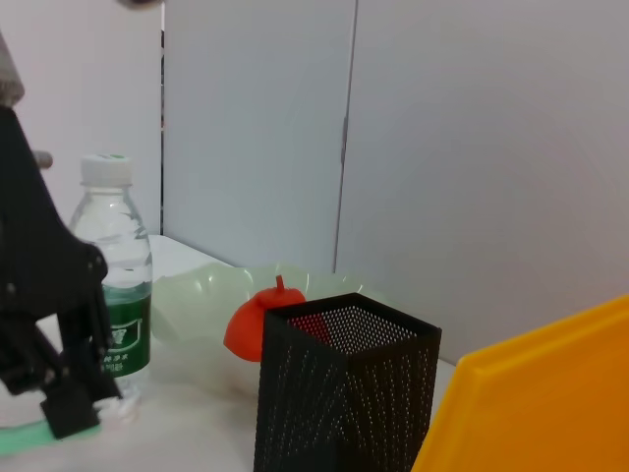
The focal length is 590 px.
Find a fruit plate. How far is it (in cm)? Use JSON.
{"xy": [198, 294], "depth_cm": 56.6}
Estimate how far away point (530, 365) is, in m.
0.283
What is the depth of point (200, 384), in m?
0.474
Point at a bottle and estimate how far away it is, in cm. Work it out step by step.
Position in the image: (116, 294)
Endpoints: (90, 156), (143, 368)
Size in the image = √((143 - 90)² + (368 - 156)²) = 219 px
Actual size ≈ 15.3 cm
Depth = focal length × actual size / size in the image = 590 × 15.3 / 219 = 41.2 cm
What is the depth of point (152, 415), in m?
0.426
